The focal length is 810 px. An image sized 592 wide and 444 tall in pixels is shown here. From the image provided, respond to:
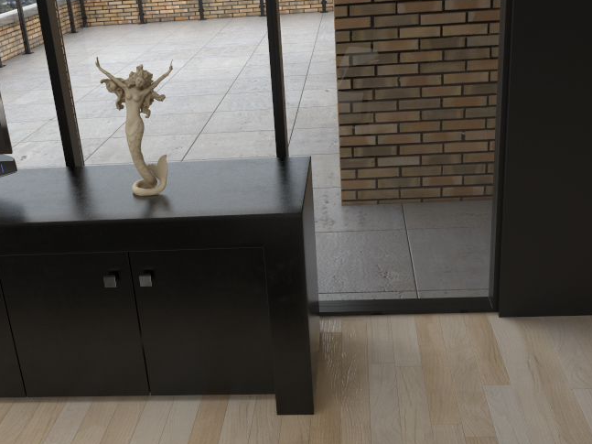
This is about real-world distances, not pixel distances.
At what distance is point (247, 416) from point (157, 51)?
4.67 feet

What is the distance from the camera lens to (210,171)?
2.96 meters

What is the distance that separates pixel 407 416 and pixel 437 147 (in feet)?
3.54

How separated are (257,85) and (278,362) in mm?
1107

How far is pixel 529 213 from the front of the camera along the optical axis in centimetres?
316

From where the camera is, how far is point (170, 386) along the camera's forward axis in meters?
2.84

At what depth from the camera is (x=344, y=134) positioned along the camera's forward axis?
320 cm

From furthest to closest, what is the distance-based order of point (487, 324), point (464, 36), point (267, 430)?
point (487, 324), point (464, 36), point (267, 430)

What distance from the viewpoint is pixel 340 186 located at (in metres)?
3.28

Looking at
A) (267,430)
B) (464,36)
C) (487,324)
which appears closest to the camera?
(267,430)

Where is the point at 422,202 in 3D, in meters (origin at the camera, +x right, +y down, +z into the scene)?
(0.51, -0.08, 3.28)

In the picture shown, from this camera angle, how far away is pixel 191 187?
9.17ft

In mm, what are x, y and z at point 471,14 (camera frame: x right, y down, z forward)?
(640, -755, 3016)

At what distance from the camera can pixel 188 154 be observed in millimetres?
3269

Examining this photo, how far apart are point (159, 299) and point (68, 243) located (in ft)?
1.19

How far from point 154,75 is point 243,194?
0.78m

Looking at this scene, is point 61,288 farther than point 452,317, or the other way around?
point 452,317

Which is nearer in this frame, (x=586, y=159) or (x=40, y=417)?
(x=40, y=417)

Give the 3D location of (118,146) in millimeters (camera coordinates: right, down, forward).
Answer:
(-719, -306, 3275)

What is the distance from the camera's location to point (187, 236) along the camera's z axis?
2.54 metres

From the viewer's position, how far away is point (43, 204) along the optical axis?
8.92ft

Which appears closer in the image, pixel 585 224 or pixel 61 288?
pixel 61 288

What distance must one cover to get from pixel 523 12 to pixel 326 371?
1.47m
